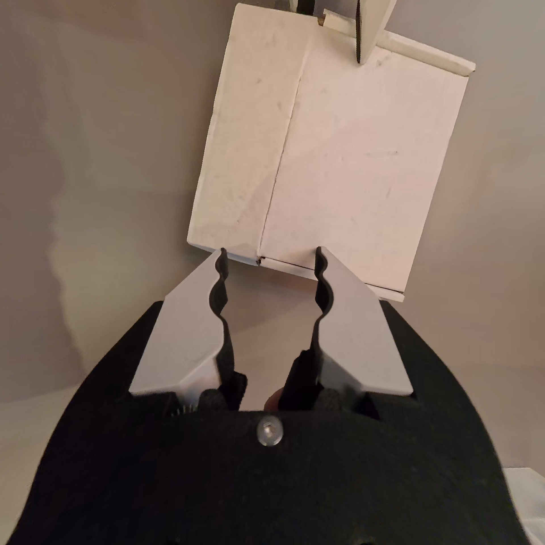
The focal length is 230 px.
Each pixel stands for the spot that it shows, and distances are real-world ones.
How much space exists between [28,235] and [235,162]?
0.584 ft

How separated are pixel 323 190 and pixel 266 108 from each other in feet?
0.202

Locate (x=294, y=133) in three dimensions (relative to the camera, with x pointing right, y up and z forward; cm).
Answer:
(1.4, 8.7, 14.4)

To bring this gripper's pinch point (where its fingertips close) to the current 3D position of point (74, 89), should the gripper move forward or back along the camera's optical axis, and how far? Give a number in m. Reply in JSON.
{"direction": "forward", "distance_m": 0.021}

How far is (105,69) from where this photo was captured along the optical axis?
0.174m

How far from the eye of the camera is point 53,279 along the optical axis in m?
0.187

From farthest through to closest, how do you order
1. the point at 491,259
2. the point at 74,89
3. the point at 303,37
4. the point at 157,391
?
the point at 491,259 > the point at 74,89 > the point at 303,37 > the point at 157,391

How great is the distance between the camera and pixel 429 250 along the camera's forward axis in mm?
213

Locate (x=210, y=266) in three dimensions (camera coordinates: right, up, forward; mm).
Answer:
(-30, 3, 112)

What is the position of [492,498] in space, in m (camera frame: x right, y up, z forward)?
(0.042, -0.043, 0.044)

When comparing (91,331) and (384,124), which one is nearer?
(384,124)

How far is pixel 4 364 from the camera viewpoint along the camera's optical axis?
0.191 meters

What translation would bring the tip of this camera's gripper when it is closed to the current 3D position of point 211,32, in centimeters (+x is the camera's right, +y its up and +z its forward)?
(-4.7, 17.1, 2.5)

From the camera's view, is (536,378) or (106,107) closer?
(106,107)

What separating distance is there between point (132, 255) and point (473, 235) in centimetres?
30.8

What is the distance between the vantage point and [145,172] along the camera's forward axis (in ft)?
0.605

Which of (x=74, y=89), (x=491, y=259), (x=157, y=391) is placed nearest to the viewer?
(x=157, y=391)

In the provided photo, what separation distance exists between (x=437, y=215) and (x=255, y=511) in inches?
9.77

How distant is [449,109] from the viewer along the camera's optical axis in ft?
0.483

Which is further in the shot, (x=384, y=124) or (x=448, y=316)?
(x=448, y=316)

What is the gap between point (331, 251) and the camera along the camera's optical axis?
0.152 metres

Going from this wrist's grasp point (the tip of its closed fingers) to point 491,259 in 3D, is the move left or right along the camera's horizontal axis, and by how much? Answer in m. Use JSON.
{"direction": "right", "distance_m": 0.209}

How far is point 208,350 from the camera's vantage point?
71 millimetres

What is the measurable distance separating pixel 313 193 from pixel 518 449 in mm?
354

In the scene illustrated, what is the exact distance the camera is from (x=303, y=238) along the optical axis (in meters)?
0.150

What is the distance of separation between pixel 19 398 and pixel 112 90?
0.265 m

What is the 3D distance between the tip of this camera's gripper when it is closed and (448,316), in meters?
0.194
